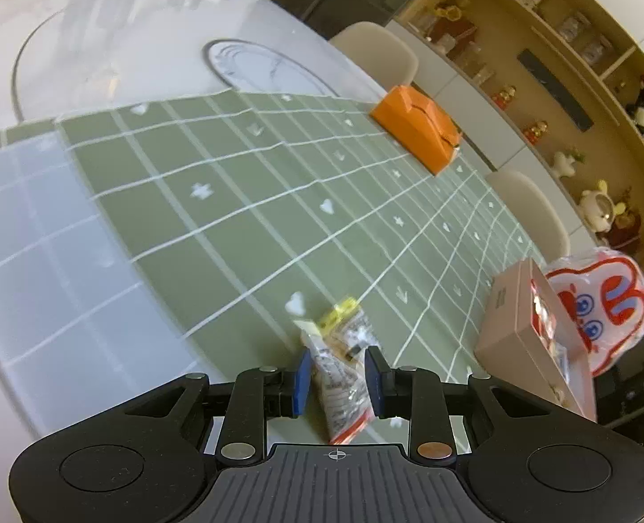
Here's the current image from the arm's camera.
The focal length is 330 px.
Distance (the spot at pixel <334, 438>, the spot at pixel <74, 219>) (mm):
182
depth reading for the spot at pixel <334, 438> (mm):
156
estimated depth of the spot at pixel <567, 337> (mm):
401
viewer distance to the spot at pixel <74, 219> (mm):
144
